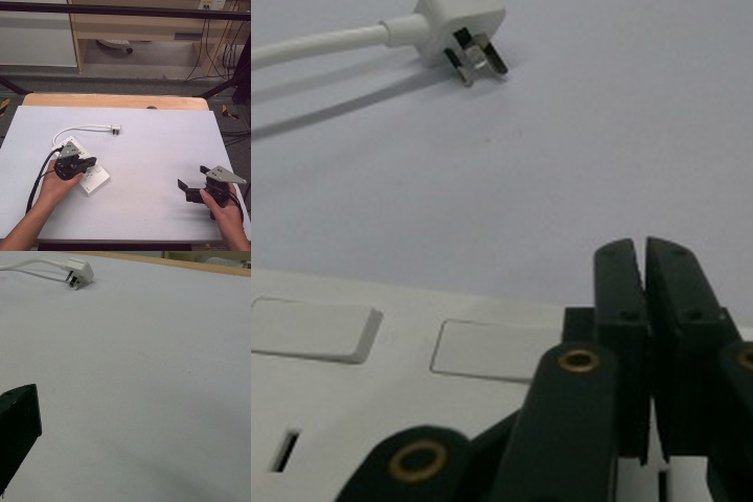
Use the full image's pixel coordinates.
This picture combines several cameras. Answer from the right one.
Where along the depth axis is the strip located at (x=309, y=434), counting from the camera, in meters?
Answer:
Somewhere near 0.107 meters.
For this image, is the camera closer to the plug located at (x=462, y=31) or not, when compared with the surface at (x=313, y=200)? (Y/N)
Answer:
N.
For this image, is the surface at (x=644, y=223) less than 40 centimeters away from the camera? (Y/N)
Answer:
Y.
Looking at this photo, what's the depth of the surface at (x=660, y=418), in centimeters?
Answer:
8.0 centimeters or so.
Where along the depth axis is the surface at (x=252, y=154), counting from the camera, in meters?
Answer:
0.198 meters or so.
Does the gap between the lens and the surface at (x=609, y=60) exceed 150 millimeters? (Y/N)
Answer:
Y.
